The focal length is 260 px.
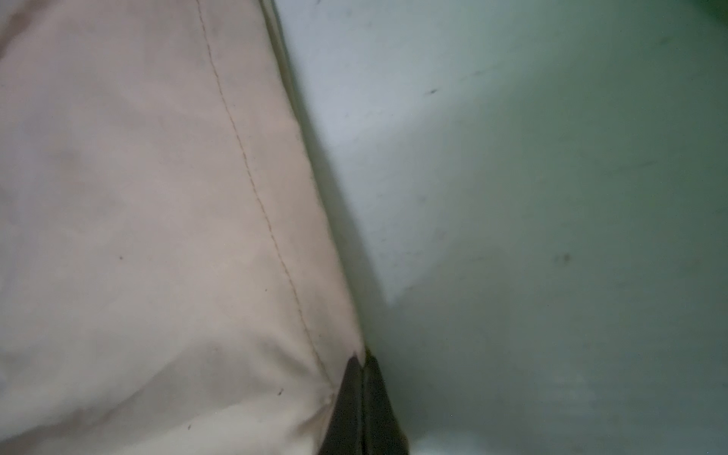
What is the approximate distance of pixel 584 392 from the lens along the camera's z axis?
0.076 metres

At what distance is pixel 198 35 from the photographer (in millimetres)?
102

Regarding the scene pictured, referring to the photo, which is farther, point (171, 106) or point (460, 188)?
point (171, 106)

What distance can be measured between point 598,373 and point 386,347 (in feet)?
0.208

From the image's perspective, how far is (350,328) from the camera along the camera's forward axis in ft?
0.320

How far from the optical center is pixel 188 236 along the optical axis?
0.341 ft

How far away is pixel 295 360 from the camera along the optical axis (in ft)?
0.335

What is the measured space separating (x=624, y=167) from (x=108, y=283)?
196 millimetres

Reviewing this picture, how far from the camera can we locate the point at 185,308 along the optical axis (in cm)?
10.4

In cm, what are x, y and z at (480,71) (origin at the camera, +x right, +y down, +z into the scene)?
(3.7, -4.5, 8.1)

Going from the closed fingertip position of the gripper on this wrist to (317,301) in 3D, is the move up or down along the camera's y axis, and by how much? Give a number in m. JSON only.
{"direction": "up", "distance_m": 0.022}

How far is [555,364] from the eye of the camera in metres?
0.078

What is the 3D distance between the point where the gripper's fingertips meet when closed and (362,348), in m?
0.007

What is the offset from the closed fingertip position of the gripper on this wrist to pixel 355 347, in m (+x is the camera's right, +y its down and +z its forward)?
(-0.002, -0.006, 0.003)

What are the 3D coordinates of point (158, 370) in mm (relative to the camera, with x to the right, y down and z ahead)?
(-85, 57, 106)

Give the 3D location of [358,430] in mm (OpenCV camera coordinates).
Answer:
(-1, 48, 63)

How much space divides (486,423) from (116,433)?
150 millimetres

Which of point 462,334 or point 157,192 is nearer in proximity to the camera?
point 462,334

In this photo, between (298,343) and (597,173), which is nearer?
(597,173)

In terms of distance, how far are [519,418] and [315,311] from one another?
76 millimetres

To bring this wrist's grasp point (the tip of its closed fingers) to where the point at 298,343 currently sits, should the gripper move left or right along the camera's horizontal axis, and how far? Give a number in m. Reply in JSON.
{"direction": "left", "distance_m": 0.024}

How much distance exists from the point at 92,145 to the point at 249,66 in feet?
0.278

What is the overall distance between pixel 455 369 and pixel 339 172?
0.252 ft

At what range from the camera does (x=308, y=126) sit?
0.097 m

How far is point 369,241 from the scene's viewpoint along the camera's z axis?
0.094 metres
